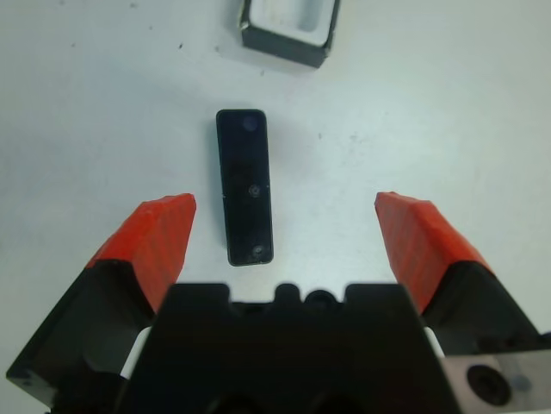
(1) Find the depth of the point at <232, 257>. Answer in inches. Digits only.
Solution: 6.0
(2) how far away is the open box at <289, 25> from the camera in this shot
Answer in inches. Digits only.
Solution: 5.4
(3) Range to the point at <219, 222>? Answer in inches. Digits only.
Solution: 6.4
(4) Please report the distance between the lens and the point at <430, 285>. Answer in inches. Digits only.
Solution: 3.2
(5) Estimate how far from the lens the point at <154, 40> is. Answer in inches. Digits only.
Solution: 5.4
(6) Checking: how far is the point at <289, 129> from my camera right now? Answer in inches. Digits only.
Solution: 6.2
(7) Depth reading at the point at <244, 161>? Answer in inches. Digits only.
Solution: 5.7
